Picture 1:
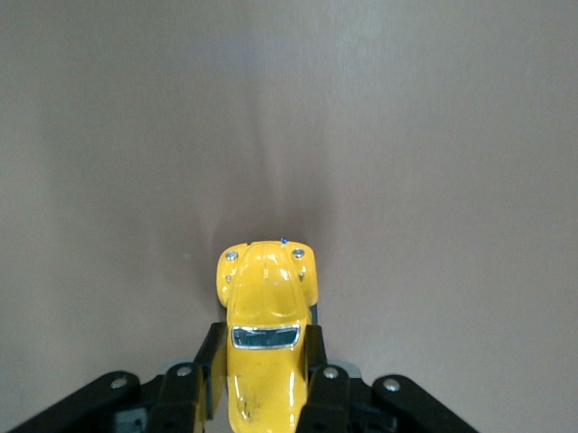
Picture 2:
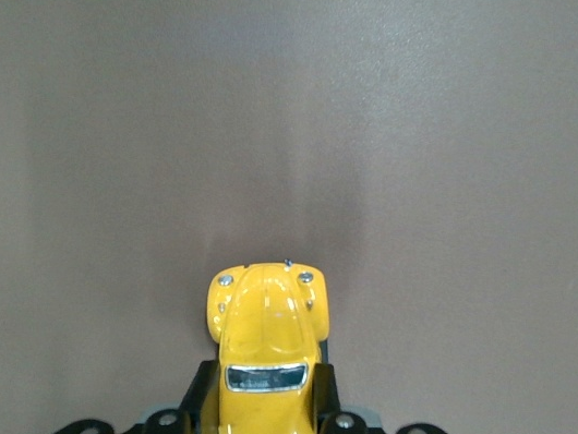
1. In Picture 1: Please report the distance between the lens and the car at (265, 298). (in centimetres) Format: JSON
{"result_cm": 15.3}
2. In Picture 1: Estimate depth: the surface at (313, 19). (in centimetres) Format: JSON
{"result_cm": 16.8}
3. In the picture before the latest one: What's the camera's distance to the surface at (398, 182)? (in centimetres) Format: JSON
{"result_cm": 17.7}
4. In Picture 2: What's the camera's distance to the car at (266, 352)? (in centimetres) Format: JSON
{"result_cm": 14.9}
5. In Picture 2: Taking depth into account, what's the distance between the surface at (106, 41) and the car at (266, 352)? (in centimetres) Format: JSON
{"result_cm": 14.0}
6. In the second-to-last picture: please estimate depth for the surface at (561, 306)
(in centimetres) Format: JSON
{"result_cm": 18.5}
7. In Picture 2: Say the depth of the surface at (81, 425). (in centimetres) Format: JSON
{"result_cm": 11.1}
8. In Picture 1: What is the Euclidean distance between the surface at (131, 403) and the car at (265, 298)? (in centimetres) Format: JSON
{"result_cm": 6.4}
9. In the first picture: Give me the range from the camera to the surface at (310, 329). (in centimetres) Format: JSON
{"result_cm": 15.0}
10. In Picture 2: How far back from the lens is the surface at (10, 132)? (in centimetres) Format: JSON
{"result_cm": 17.6}
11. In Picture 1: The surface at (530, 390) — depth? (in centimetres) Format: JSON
{"result_cm": 18.9}
